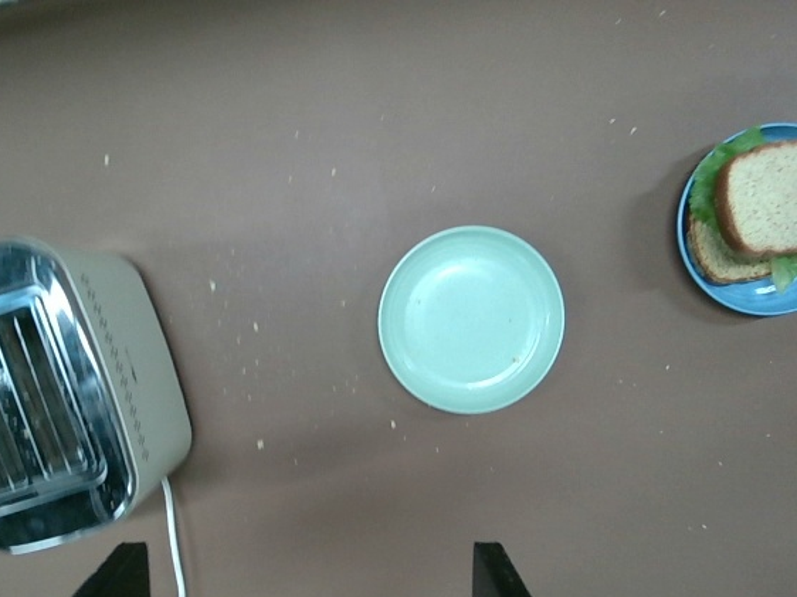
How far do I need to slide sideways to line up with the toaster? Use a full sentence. The lateral shift required before the jaws line up with the toaster is 10 inches to the left.
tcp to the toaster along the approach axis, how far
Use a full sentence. The forward offset of the toaster from the gripper's fingertips along the gripper's pointing direction is 11 inches.
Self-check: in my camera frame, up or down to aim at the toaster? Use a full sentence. The gripper, to aim squarely at the toaster, must move in the image up.
